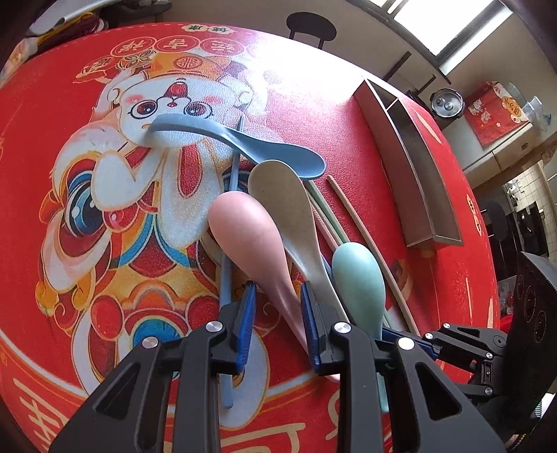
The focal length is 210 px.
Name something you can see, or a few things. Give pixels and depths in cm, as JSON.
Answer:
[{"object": "red printed tablecloth", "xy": [348, 115], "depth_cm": 25.5}, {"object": "blue spoon", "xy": [243, 143], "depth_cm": 15.3}, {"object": "pink spoon", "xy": [243, 229], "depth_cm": 11.8}, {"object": "beige spoon", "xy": [282, 198], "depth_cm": 14.1}]

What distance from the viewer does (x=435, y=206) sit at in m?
0.238

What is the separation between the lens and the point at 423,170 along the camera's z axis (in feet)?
0.846

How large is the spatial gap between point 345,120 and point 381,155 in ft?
0.216

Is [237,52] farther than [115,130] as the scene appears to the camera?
Yes

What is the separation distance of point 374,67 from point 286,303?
5.003ft

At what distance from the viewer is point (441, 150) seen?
407 millimetres

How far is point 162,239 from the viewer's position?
0.397 ft

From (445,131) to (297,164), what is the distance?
202.5 cm

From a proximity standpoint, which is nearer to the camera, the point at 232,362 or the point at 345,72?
the point at 232,362

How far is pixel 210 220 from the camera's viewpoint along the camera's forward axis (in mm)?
126

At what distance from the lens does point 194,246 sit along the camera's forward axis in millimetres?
127

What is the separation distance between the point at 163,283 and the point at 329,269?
0.113 m

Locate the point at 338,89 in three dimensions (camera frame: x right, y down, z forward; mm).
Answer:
(99, -231, 281)

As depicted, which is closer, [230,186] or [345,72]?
[230,186]

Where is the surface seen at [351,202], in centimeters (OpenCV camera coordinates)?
(7.0, -2.8, 19.2)

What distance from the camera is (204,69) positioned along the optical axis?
0.193m

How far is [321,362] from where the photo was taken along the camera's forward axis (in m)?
0.065
